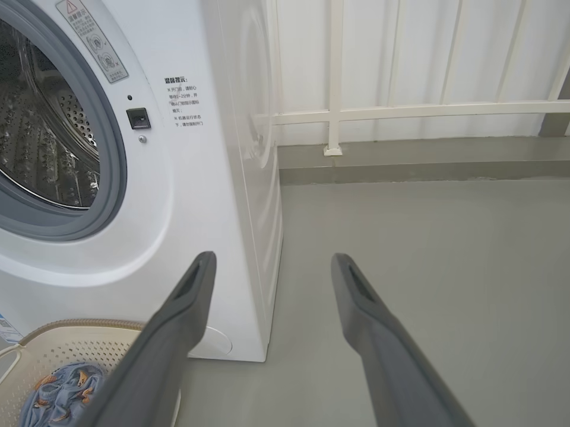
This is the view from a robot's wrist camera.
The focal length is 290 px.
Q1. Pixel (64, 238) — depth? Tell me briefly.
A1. Somewhere near 401mm.

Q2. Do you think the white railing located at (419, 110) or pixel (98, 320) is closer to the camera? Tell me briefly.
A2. Pixel (98, 320), it seems.

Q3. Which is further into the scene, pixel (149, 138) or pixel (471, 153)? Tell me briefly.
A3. Pixel (471, 153) is the more distant one.

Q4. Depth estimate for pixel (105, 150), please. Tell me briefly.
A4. Maybe 309mm.

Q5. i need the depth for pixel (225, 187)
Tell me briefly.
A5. Approximately 308mm.

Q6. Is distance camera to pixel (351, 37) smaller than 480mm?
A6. No.

